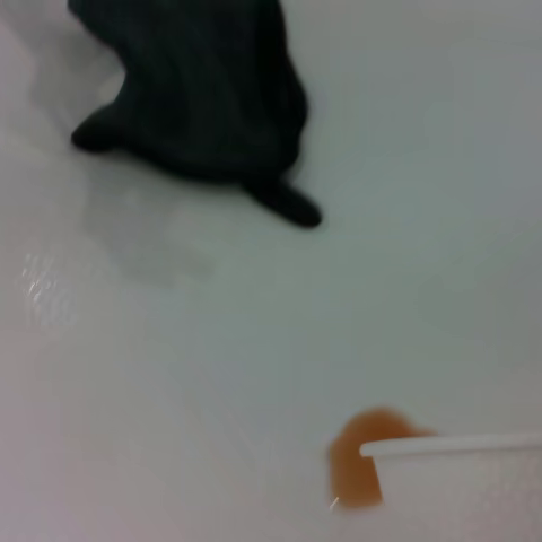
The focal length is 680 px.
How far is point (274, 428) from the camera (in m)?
0.258
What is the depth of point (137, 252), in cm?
29.4
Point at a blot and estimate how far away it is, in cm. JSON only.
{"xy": [358, 463], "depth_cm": 25.2}
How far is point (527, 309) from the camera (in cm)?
27.8
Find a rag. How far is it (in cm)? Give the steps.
Location: (200, 92)
Opposite edges: (93, 114), (306, 114)
Size in pixels = 306 - 93 = 213 px
True size ≈ 9.5 cm
Depth = focal length · true size / size in pixels = 680 · 9.5 / 213 = 30.3 cm
